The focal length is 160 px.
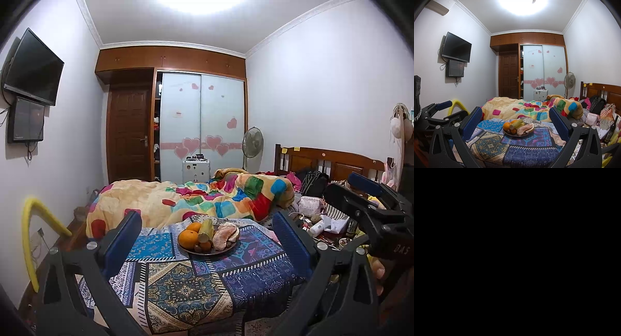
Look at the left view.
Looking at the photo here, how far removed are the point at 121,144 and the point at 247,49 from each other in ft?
9.33

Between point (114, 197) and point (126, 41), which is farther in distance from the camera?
point (126, 41)

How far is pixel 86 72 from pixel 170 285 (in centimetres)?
252.0

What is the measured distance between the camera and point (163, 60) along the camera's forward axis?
6.598 feet

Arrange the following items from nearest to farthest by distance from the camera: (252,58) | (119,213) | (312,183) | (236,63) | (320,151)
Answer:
1. (119,213)
2. (312,183)
3. (320,151)
4. (252,58)
5. (236,63)

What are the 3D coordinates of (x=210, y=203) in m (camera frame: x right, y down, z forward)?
(0.013, 0.212, 0.897)

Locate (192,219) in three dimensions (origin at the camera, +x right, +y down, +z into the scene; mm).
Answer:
(-72, 244, 699)

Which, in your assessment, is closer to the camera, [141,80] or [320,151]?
[320,151]

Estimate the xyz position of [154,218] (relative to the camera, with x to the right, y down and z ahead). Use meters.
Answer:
(-0.265, 0.256, 0.729)

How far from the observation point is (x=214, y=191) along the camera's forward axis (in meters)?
1.34

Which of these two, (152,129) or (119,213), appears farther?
(152,129)

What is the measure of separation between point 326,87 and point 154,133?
2268mm

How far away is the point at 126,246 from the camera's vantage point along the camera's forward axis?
0.284ft

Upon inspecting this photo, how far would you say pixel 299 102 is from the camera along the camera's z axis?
148.5 centimetres

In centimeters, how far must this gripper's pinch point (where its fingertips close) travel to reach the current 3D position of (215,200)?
82.6

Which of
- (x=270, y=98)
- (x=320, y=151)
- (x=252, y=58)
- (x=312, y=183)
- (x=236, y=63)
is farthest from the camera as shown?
(x=236, y=63)

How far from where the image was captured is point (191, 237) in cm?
42.7

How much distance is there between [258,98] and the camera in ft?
7.33

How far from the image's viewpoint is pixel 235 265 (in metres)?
0.36

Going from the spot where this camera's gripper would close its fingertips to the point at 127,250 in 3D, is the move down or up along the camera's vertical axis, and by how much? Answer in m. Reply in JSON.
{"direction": "down", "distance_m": 0.022}

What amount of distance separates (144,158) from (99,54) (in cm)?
209.7

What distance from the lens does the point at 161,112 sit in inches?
86.41

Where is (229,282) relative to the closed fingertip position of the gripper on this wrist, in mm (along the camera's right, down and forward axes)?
(51, 237, 168)

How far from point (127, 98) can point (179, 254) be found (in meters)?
2.92

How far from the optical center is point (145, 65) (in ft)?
6.37

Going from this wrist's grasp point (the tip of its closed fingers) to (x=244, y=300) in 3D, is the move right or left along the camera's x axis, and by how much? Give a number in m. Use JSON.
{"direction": "right", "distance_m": 0.080}

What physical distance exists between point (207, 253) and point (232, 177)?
0.84m
